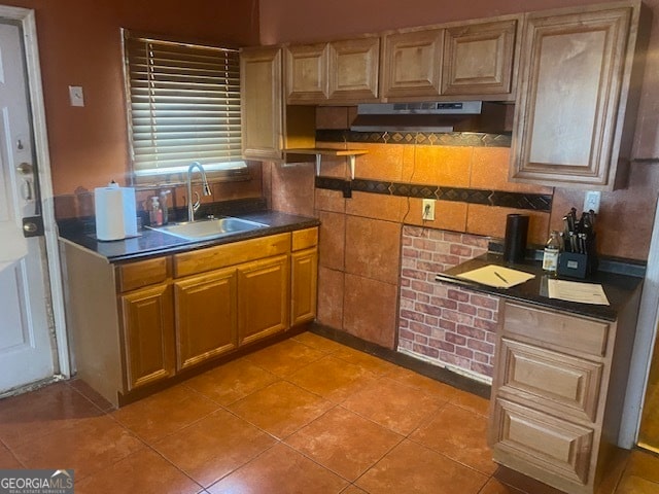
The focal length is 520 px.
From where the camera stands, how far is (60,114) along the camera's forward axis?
283 centimetres

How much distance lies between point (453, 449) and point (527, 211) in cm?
126

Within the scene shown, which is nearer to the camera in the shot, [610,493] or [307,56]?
[610,493]

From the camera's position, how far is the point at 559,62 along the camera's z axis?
220 centimetres

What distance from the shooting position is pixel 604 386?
2.04 metres

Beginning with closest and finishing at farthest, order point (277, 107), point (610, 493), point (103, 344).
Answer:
1. point (610, 493)
2. point (103, 344)
3. point (277, 107)

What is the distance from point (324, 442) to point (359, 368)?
0.80 meters

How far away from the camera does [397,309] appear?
333 centimetres

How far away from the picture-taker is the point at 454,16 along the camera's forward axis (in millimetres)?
2783

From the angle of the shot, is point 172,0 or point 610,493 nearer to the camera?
point 610,493

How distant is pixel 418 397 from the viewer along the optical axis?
299cm

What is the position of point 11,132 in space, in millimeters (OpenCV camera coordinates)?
(-1665, -602, 2703)

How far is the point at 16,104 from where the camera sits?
106 inches

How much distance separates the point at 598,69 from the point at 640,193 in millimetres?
635

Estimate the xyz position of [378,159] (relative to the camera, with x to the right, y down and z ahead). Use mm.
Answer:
(309, -555, 3254)

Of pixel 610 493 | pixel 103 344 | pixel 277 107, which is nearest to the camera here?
pixel 610 493

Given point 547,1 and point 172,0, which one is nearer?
point 547,1

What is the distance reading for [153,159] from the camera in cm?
326

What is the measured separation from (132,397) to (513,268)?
2.16 m

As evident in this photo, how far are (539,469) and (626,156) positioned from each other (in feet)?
4.73

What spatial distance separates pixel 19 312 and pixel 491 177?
8.92ft

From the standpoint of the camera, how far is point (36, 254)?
114 inches

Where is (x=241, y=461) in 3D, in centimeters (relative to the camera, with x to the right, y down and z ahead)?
(-41, 100, 239)
